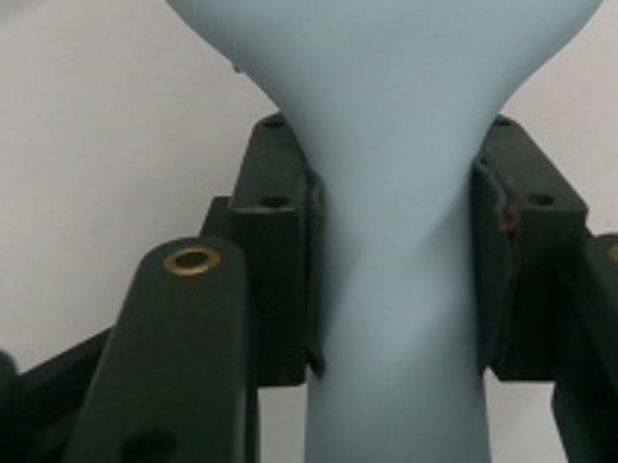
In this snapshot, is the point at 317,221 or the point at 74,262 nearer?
the point at 317,221

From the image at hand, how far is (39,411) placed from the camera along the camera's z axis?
66mm

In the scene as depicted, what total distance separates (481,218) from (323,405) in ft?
0.114

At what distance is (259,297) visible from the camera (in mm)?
83

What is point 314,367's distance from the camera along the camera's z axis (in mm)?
91

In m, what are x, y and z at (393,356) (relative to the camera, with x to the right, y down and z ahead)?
(0.012, 0.017, 0.086)

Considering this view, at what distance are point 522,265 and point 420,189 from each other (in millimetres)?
17

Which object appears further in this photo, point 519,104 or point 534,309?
point 519,104

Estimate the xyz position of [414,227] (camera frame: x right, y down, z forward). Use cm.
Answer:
(1.4, -0.1, 8.6)

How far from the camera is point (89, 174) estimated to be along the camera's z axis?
0.165 metres

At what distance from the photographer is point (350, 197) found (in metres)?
0.088

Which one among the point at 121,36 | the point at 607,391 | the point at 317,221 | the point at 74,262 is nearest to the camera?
the point at 607,391

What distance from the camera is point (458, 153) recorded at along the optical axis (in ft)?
0.278

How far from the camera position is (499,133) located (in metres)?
0.102

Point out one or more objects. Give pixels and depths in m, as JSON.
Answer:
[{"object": "narrow waist", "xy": [393, 276], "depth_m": 0.086}]

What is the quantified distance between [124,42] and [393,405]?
136 mm

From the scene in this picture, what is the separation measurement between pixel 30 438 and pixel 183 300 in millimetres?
19

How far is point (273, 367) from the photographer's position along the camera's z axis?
0.284ft
